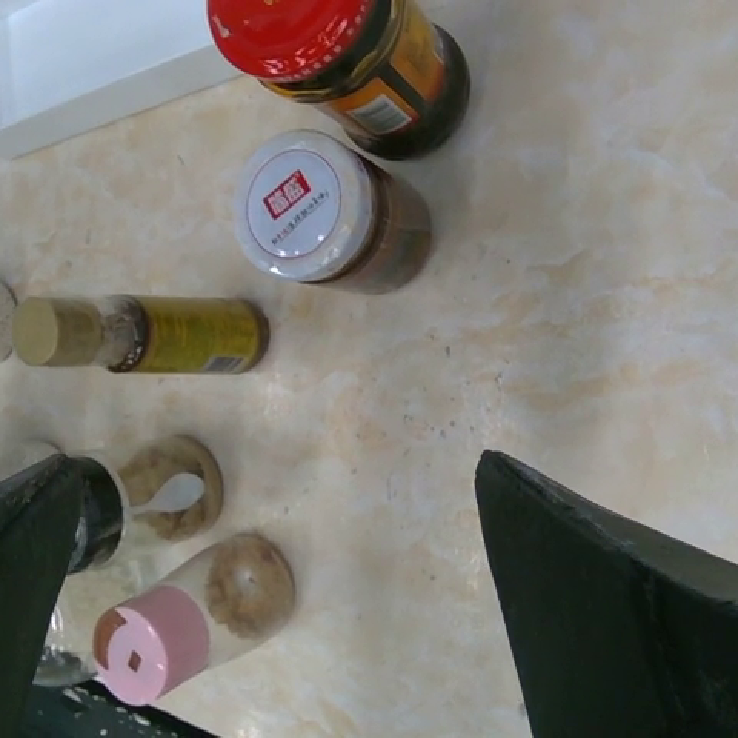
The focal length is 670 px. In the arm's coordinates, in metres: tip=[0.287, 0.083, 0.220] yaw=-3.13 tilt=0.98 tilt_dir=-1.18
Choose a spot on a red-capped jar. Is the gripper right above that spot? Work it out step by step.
Red-capped jar: pixel (355, 57)
Spot straight below the gripper: (485, 421)
Offset right in the image ≈ -0.018 m
Offset up in the image ≈ 0.134 m
Image right, in the arm's axes = (cos(yaw), sin(yaw)) = (cos(-3.13), sin(-3.13)) = (-1.000, -0.012)
Image up, in the arm's axes = (-sin(yaw), cos(yaw)) = (0.012, -1.000)
Move = offset right × image right + offset up × image up = -0.018 × (-1.000, -0.012) + 0.134 × (0.012, -1.000) = (0.020, -0.134) m
Target = tip + move = (0.287, 0.083) + (0.020, -0.134) = (0.307, -0.051) m
Length of the move = √(0.020² + (-0.134)²) = 0.135 m
Lined up (within 0.02 m)? 0.135 ≥ 0.02, so no
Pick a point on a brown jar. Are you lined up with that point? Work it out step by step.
Brown jar: pixel (334, 219)
Spot straight below the gripper: (485, 421)
Offset right in the image ≈ -0.037 m
Offset up in the image ≈ 0.083 m
Image right, in the arm's axes = (cos(yaw), sin(yaw)) = (cos(-3.13), sin(-3.13)) = (-1.000, -0.012)
Image up, in the arm's axes = (-sin(yaw), cos(yaw)) = (0.012, -1.000)
Move = offset right × image right + offset up × image up = -0.037 × (-1.000, -0.012) + 0.083 × (0.012, -1.000) = (0.038, -0.083) m
Target = tip + move = (0.287, 0.083) + (0.038, -0.083) = (0.325, 0.000) m
Length of the move = √(0.038² + (-0.083)²) = 0.091 m
Lined up (within 0.02 m)? 0.091 ≥ 0.02, so no
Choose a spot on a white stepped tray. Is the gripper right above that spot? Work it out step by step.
White stepped tray: pixel (57, 65)
Spot straight below the gripper: (485, 421)
Offset right in the image ≈ -0.293 m
Offset up in the image ≈ 0.240 m
Image right, in the arm's axes = (cos(yaw), sin(yaw)) = (cos(-3.13), sin(-3.13)) = (-1.000, -0.012)
Image up, in the arm's axes = (-sin(yaw), cos(yaw)) = (0.012, -1.000)
Move = offset right × image right + offset up × image up = -0.293 × (-1.000, -0.012) + 0.240 × (0.012, -1.000) = (0.296, -0.236) m
Target = tip + move = (0.287, 0.083) + (0.296, -0.236) = (0.583, -0.153) m
Length of the move = √(0.296² + (-0.236)²) = 0.379 m
Lined up (within 0.02 m)? 0.379 ≥ 0.02, so no
